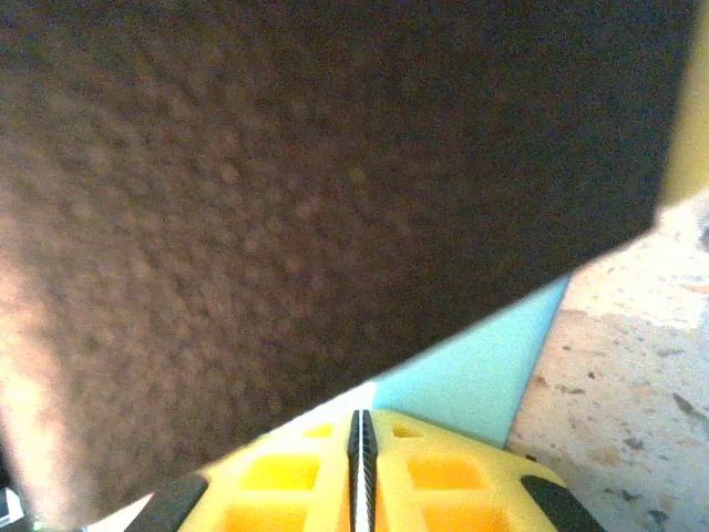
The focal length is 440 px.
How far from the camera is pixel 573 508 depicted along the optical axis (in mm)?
55

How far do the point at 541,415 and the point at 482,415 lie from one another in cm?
1.1

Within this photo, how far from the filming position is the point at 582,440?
65 millimetres

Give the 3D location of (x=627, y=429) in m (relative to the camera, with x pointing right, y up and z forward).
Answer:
(0.038, -0.023, 0.061)

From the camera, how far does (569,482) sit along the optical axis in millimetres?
68

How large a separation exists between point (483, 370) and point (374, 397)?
0.089ft

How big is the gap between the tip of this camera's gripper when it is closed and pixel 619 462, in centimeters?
4.8

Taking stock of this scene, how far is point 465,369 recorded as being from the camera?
0.254ft

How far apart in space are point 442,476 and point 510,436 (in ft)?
0.045

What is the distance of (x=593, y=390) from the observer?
63mm

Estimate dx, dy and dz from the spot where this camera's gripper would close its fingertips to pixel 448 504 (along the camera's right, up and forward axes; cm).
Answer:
(1.1, 0.4, -3.6)

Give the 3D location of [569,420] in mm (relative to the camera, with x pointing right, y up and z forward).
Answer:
(33, -23, 66)

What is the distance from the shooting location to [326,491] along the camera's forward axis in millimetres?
59

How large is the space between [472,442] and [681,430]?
0.030m

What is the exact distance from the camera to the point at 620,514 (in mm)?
63

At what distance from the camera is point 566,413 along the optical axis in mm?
66

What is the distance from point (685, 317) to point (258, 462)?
2.53 inches

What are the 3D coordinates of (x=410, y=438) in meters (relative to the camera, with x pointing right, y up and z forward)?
(0.009, -0.029, 0.074)

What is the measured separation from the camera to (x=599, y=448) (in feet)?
0.209
